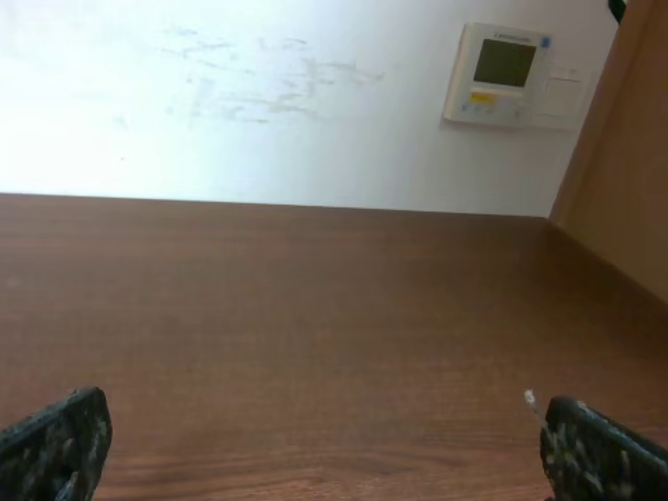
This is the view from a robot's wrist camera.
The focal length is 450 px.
(1) what depth is pixel 4,283 at
Give it in cm. No need to be exact. Leave out the unit.
Solution: 40
(2) What depth does the camera see pixel 234,284 at in cm? No need to be exact. Leave out the unit.
Solution: 45
(3) what depth is pixel 562,80 at
Give it in cm. No need to be exact. Leave out the unit.
Solution: 65
(4) the depth at pixel 299,227 in cm? No need to be exact. Leave out the unit.
Solution: 59
(5) Please identify which of pixel 279,425 and pixel 614,141 is nearest the camera.
Solution: pixel 279,425
(6) Find the depth of pixel 430,401. Give it in cm. No need to be exact. Leave out the unit.
Solution: 35
(7) Estimate, in the real 3D scene, the distance from pixel 299,227 to pixel 234,284. Give it in cm. No need to be exact. Leave out the unit.
Solution: 16
